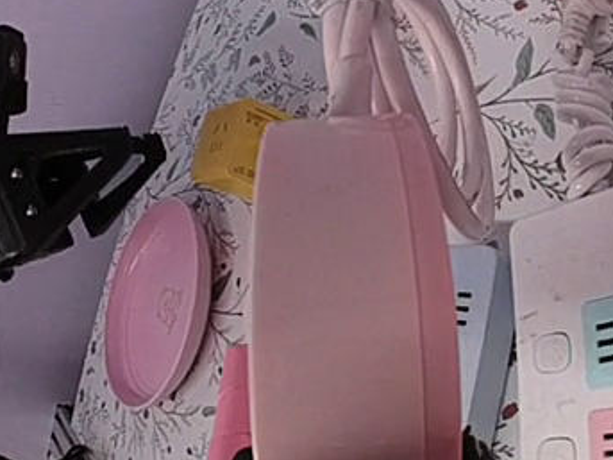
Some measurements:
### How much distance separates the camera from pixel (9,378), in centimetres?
72.9 centimetres

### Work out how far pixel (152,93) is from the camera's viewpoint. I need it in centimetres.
79.4 centimetres

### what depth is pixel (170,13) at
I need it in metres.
0.790 metres

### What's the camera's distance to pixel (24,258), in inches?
12.0 inches

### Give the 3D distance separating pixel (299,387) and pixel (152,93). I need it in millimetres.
773 millimetres

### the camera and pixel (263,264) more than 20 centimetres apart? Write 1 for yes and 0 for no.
0

